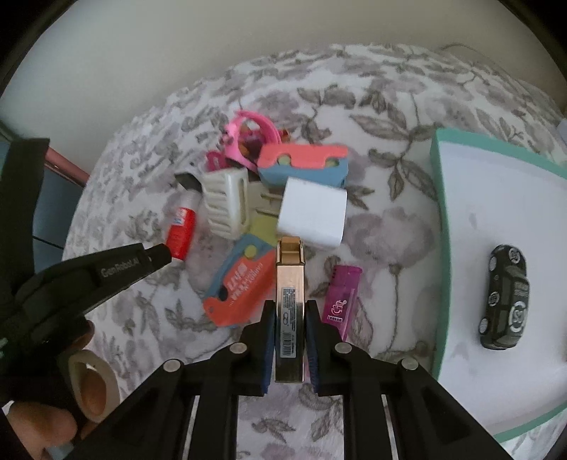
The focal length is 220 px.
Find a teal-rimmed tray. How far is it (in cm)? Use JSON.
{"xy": [464, 230], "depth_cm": 12.2}
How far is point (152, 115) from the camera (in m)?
0.384
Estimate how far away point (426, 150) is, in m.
0.149
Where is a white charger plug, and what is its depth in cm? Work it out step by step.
Location: (312, 218)
Endpoints: (281, 206), (344, 220)
Size in pixels = sqrt((344 - 281)^2 + (220 - 206)^2) = 65 px
Real size ≈ 4.2 cm
Distance from the camera = focal length * real size / size in pixels = 220 * 4.2 / 65 = 14.2 cm
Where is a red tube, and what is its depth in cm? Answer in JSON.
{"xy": [181, 232], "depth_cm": 19.4}
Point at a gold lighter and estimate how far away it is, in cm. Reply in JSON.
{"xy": [290, 301], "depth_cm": 11.0}
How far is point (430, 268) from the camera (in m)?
0.129
